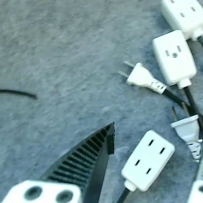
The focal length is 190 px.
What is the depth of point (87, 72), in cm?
22.2
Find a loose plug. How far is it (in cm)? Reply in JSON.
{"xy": [143, 78], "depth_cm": 19.8}
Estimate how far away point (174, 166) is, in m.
0.180
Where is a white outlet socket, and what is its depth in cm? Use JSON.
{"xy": [148, 161], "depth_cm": 16.8}
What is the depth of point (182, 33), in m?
0.194
